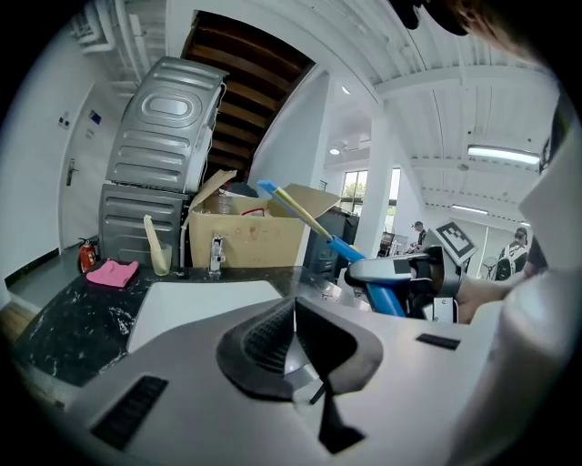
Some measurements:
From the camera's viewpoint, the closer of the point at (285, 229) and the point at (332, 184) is the point at (285, 229).
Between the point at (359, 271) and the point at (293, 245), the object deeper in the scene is the point at (293, 245).
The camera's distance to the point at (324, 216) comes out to 1.26 meters.
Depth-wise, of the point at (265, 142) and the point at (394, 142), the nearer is the point at (394, 142).
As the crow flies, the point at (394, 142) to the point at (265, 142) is 1.80 meters.
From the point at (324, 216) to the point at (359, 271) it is 1.14 meters.
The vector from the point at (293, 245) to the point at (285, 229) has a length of 0.11 meters.
